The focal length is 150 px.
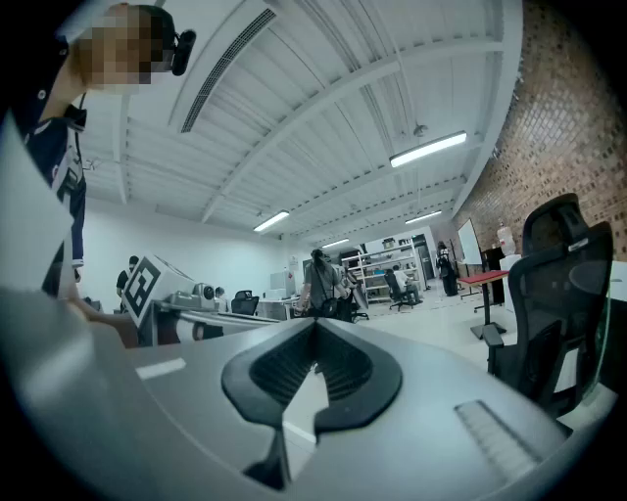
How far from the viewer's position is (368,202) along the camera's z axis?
11.939 feet

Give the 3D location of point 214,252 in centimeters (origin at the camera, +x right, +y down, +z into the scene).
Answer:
(-245.6, 18.9, 308.5)

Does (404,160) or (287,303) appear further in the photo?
(287,303)

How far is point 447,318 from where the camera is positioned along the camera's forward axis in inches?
76.17

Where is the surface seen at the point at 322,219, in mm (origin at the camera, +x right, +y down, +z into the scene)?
(165, -761, 4349)

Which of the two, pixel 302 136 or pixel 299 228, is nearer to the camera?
pixel 302 136

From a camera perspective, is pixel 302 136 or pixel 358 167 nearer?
pixel 302 136

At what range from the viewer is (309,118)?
1285 mm

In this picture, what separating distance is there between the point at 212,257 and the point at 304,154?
3.008 m

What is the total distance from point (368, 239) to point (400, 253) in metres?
1.186

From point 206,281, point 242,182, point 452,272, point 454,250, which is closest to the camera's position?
point 242,182

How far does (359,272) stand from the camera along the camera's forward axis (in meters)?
4.763

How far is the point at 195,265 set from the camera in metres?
2.713

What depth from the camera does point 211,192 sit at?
7.753 feet

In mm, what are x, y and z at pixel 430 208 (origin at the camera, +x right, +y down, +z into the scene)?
(3874, -1239, 4242)

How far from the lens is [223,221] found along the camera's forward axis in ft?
11.281

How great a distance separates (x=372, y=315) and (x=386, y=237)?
2.582 m

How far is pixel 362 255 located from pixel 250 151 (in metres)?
4.149

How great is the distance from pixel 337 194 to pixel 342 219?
154.3 cm

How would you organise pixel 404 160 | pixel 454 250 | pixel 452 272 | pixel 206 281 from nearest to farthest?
pixel 404 160, pixel 206 281, pixel 452 272, pixel 454 250

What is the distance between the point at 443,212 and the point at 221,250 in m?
6.838

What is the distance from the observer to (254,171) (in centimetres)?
215.6

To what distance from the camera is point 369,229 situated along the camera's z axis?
4845mm
